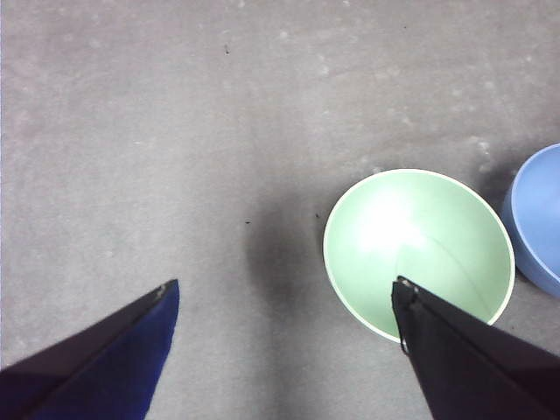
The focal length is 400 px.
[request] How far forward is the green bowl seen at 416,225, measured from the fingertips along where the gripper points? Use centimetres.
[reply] 24.6 centimetres
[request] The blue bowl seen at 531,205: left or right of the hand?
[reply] Right
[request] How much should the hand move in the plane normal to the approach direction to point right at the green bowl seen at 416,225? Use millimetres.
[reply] 128 millimetres right, 78 millimetres down
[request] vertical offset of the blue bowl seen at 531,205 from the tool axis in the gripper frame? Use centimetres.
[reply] 6.2 centimetres down
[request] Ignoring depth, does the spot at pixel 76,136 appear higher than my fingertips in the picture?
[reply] Yes
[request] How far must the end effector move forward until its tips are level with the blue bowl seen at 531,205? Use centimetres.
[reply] 25.8 centimetres
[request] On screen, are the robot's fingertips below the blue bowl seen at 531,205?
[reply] Yes
